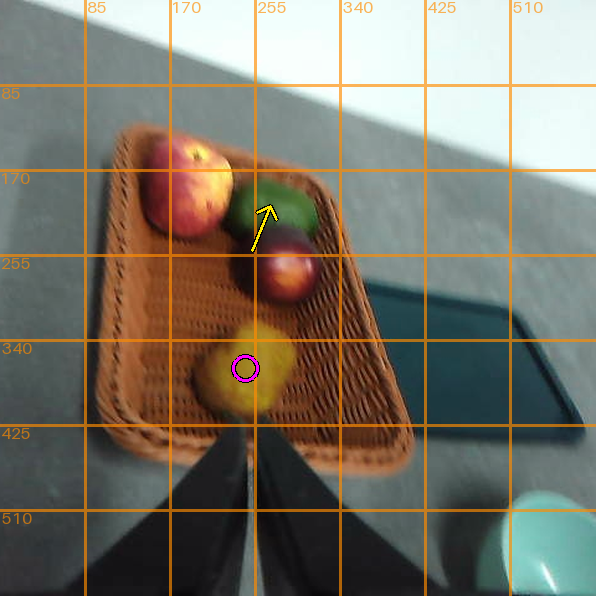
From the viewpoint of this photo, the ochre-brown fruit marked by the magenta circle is 13.4 in away.
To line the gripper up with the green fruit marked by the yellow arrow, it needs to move 0.5 in to the right.
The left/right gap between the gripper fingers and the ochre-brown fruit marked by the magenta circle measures 0.2 in to the left.
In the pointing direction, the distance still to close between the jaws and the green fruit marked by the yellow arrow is 13.7 in.
